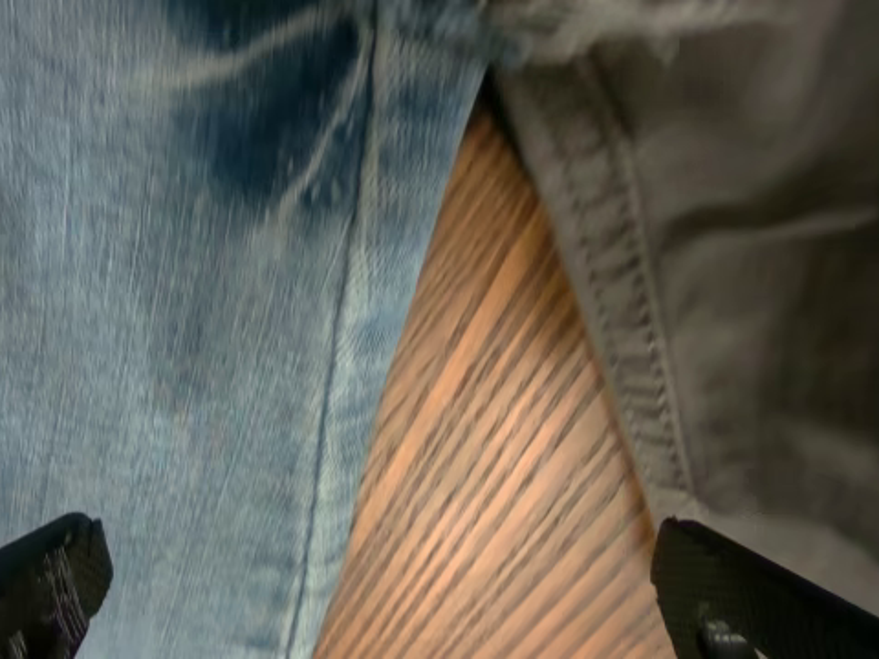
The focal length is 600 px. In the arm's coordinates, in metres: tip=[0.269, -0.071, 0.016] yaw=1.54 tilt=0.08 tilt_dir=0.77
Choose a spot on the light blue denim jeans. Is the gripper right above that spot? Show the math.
Light blue denim jeans: at (123, 182)
Going straight down, the gripper lands at: (372, 436)
Error right in the image ~ -0.040 m
Error up in the image ~ 0.051 m
Image right, in the arm's axes = (cos(yaw), sin(yaw)) = (cos(1.54), sin(1.54)) = (0.031, 1.000)
Image up, in the arm's axes = (-sin(yaw), cos(yaw)) = (-1.000, 0.031)
Move = error right * image right + error up * image up = -0.040 * (0.031, 1.000) + 0.051 * (-1.000, 0.031) = (-0.052, -0.038) m
New position = tip + move = (0.269, -0.071) + (-0.052, -0.038) = (0.217, -0.109) m
Distance to move = sqrt((-0.052)**2 + (-0.038)**2) = 0.064 m
Lined up (within 0.02 m)? 0.064 >= 0.02, so no
